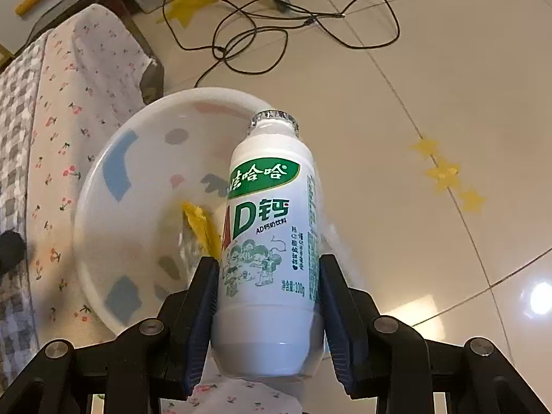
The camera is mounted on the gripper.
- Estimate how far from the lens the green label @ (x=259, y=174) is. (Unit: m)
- Roughly 0.122 m from the viewpoint.
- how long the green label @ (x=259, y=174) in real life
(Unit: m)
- Approximately 0.028 m.
